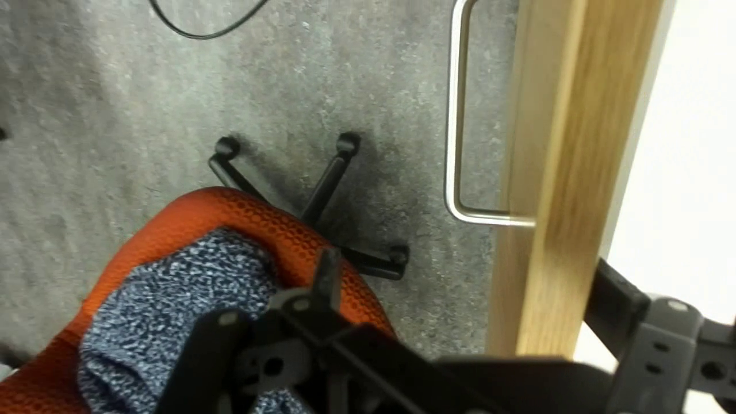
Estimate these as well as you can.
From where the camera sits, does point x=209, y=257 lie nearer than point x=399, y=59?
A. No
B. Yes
B
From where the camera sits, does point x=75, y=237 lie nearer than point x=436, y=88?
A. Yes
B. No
B
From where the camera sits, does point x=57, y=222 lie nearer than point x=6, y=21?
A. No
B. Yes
A
